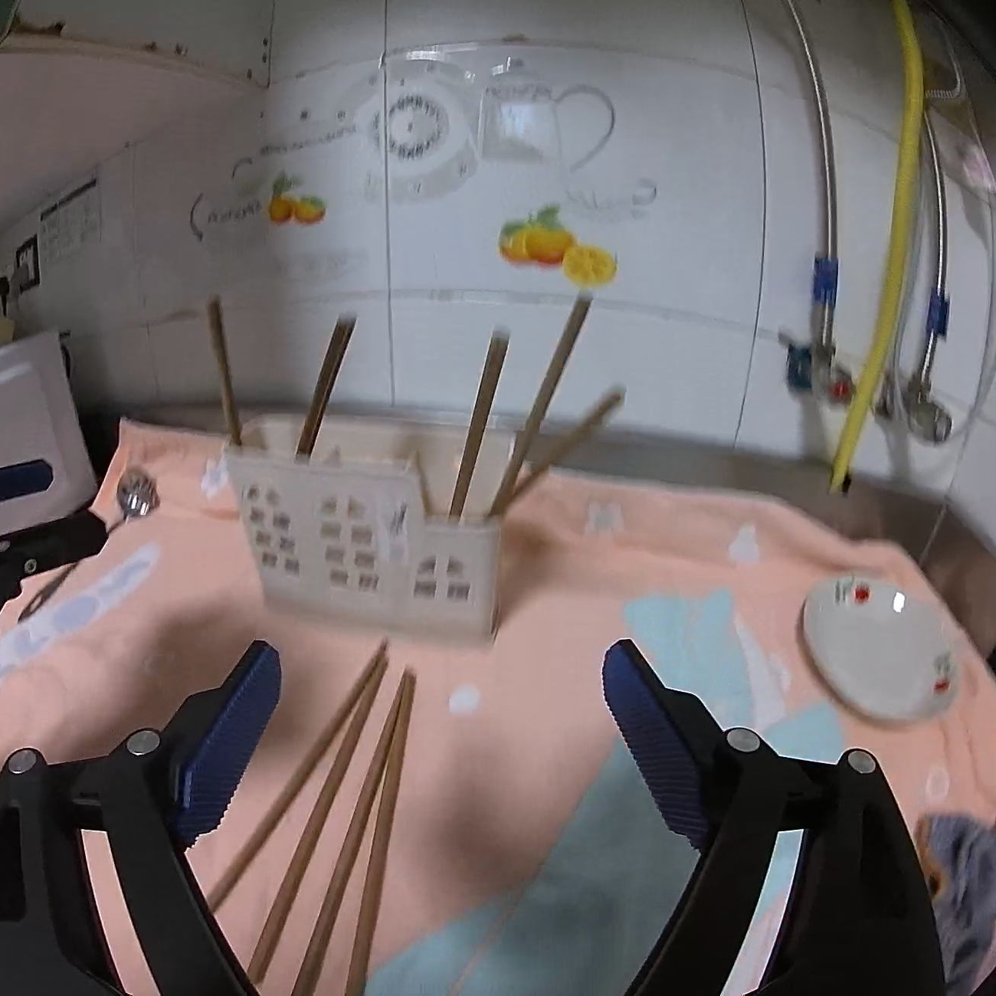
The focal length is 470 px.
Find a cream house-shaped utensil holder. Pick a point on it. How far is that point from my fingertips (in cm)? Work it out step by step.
Where the fingertips would meet: at (442, 651), depth: about 12.9 cm
Cream house-shaped utensil holder: at (348, 541), depth: about 30.4 cm
Forward = object depth - fingertip depth = 30.4 - 12.9 = 17.5 cm
Right of the fingertips: about -6.0 cm
Down from the fingertips: about -2.3 cm
Distance = sqrt(forward^2 + right^2 + down^2) = sqrt(17.5^2 + (-6.0)^2 + (-2.3)^2) = 18.6 cm
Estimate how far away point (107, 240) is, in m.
0.42
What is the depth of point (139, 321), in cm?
46.9
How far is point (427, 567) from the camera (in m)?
0.30
